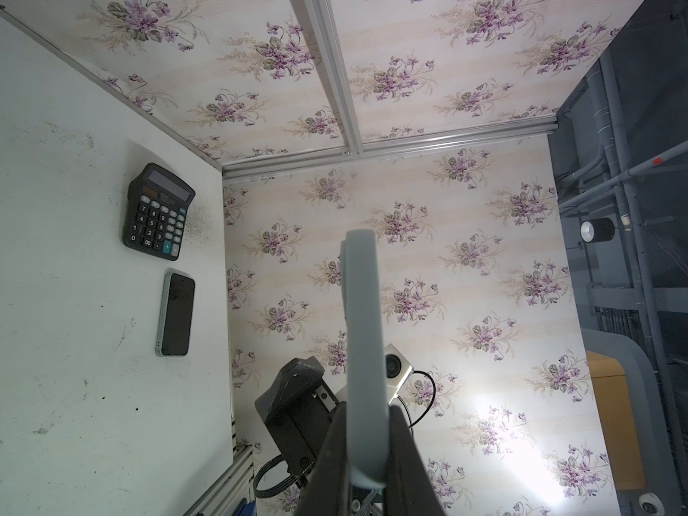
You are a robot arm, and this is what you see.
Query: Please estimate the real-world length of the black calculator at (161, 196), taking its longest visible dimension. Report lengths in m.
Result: 0.148 m
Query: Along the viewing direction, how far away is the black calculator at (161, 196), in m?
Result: 0.540 m
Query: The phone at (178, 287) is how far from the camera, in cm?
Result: 58.1 cm
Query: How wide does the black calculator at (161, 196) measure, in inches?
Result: 4.1 in
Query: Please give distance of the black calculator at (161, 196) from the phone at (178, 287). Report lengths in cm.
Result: 16.8 cm
